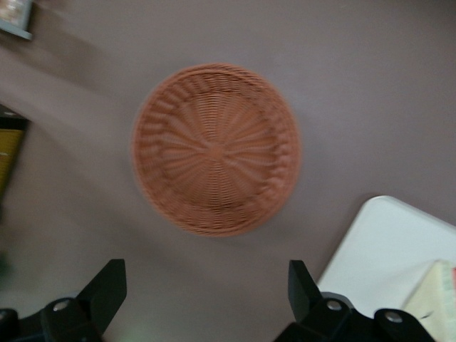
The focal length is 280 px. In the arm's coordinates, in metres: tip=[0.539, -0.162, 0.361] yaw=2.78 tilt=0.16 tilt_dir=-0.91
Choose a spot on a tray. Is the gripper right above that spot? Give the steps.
Tray: at (381, 243)
Where the gripper would land: (248, 187)
Gap right in the picture ≈ 0.239 m
Gap up in the picture ≈ -0.103 m
Picture right, in the arm's axes = (cos(yaw), sin(yaw)) = (cos(2.78), sin(2.78)) = (-0.935, 0.354)
Picture up, in the arm's axes = (-sin(yaw), cos(yaw)) = (-0.354, -0.935)
Move = gap right × picture right + gap up × picture up = 0.239 × (-0.935, 0.354) + (-0.103) × (-0.354, -0.935) = (-0.187, 0.181) m
Target = tip + move = (0.539, -0.162) + (-0.187, 0.181) = (0.352, 0.019) m
Distance to move = √((-0.187)² + 0.181²) = 0.260 m
Lined up (within 0.02 m)? 0.260 ≥ 0.02, so no
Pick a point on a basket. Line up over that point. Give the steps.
Basket: at (215, 149)
Where the gripper would land: (248, 187)
Gap right in the picture ≈ -0.060 m
Gap up in the picture ≈ 0.070 m
Picture right, in the arm's axes = (cos(yaw), sin(yaw)) = (cos(2.78), sin(2.78)) = (-0.935, 0.354)
Picture up, in the arm's axes = (-sin(yaw), cos(yaw)) = (-0.354, -0.935)
Move = gap right × picture right + gap up × picture up = -0.060 × (-0.935, 0.354) + 0.070 × (-0.354, -0.935) = (0.031, -0.087) m
Target = tip + move = (0.539, -0.162) + (0.031, -0.087) = (0.570, -0.249) m
Distance to move = √(0.031² + (-0.087)²) = 0.092 m
Lined up to begin with (within 0.02 m)? 0.092 ≥ 0.02, so no
